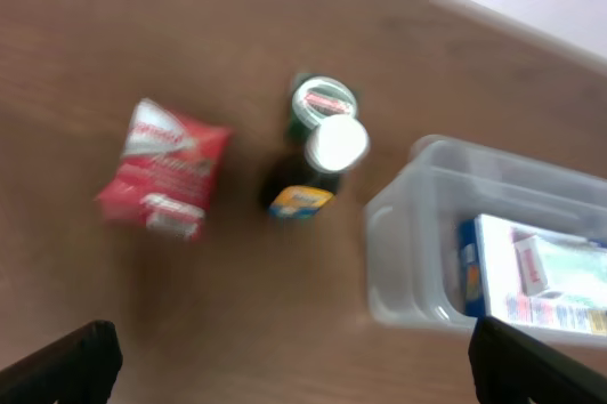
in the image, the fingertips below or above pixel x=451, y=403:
above
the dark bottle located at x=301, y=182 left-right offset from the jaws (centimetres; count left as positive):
-1
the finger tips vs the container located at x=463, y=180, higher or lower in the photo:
lower
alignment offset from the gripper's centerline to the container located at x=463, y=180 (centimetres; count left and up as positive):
(-15, -4)
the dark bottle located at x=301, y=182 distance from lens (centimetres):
25
